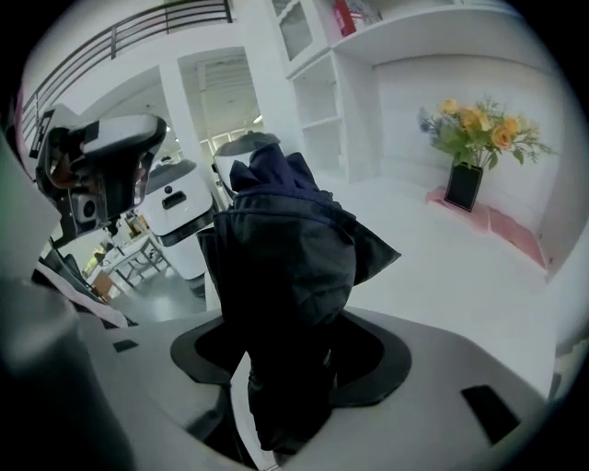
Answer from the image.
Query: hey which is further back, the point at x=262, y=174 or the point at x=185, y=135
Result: point at x=185, y=135
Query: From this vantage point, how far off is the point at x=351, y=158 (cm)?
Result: 45.9
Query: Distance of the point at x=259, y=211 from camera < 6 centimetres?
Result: no
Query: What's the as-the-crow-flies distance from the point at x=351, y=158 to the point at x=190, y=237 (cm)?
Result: 107.7
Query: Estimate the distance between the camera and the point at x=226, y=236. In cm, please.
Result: 7.6
